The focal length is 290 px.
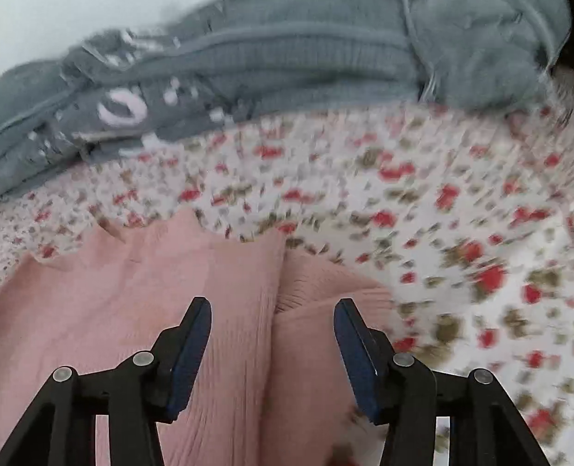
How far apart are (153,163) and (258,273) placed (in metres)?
0.30

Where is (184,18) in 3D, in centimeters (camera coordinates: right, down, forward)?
(-20.1, -43.5, 42.6)

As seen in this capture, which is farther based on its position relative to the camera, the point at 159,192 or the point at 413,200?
the point at 159,192

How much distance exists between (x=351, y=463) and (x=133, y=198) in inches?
14.40

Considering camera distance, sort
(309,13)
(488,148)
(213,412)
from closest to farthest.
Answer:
1. (213,412)
2. (488,148)
3. (309,13)

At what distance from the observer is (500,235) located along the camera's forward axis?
17.9 cm

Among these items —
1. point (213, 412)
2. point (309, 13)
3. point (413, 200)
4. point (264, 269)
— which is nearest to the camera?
point (213, 412)

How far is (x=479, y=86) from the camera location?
276 millimetres

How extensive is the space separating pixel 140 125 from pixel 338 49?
1.047 ft

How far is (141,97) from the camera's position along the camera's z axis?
0.36 meters

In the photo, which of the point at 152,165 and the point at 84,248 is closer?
the point at 84,248

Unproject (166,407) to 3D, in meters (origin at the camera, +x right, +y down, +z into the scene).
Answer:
(-0.032, 0.047, 0.061)

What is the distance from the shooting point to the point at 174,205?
0.30 metres

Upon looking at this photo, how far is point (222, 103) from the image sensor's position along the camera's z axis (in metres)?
0.38

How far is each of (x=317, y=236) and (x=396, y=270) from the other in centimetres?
6.6

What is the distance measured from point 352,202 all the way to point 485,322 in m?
0.15

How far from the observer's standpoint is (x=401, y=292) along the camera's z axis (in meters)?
0.17

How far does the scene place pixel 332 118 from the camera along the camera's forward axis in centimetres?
35.0

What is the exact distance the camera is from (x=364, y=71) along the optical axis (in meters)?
0.34

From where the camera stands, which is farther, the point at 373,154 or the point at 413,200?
the point at 373,154

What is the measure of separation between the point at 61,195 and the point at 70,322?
35.9 cm

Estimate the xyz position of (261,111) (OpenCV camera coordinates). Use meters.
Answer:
(-0.035, -0.171, 0.374)

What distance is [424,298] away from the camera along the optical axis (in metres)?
0.16
